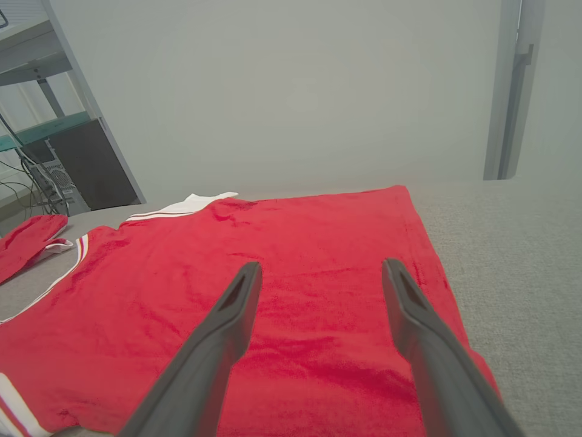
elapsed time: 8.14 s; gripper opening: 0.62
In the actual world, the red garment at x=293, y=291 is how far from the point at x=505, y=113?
The real-world distance between the red garment at x=293, y=291 and the point at x=505, y=113 is approximately 0.60m.
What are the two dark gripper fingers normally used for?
They are used for grasping and holding objects.
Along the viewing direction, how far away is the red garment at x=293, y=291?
From the viewpoint of this photo, the red garment at x=293, y=291 is 0.25m away.
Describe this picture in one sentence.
A red garment with white trim is spread out on a grey surface in front of a pale panel, with two dark gripper fingers reaching in from the bottom.
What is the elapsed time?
8.14 s
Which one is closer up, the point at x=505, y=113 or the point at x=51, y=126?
Of the point at x=51, y=126 and the point at x=505, y=113, the one nearer the lens is the point at x=505, y=113.
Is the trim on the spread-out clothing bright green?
No, the trim is white.
